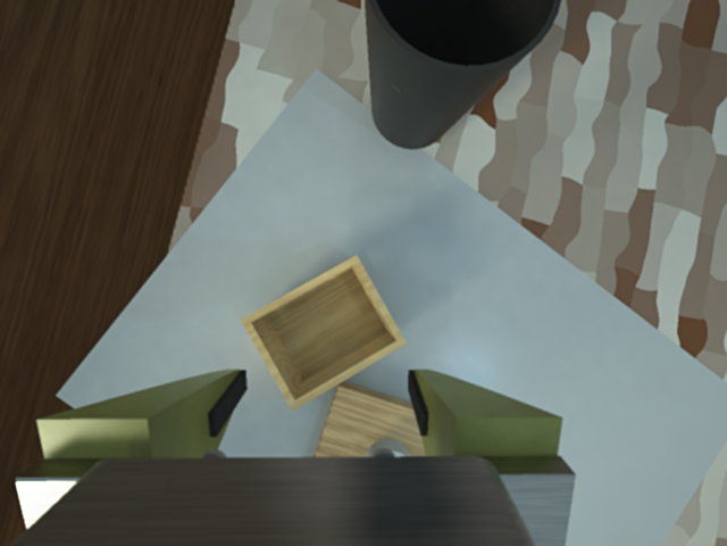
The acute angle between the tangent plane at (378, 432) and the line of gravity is 89°.
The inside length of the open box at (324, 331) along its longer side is 7.0 centimetres.
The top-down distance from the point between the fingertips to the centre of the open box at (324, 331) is 0.9 centimetres.
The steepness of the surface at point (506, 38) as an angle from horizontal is 83°.
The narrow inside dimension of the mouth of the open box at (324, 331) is 5.3 centimetres.
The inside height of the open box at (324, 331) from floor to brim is 3.8 centimetres.
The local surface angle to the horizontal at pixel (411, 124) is 83°.
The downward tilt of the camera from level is 86°.
